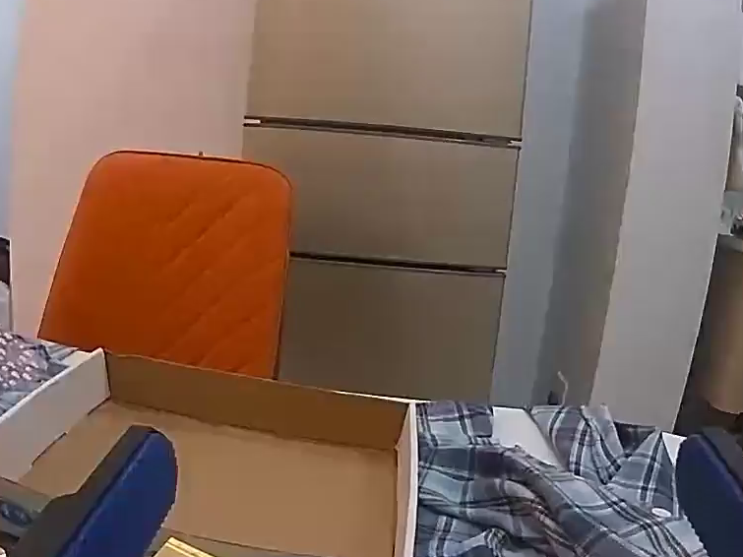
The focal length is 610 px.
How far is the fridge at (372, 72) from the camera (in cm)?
112.6
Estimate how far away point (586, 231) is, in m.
1.43
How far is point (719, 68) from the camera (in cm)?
115.3
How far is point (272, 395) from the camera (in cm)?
41.0
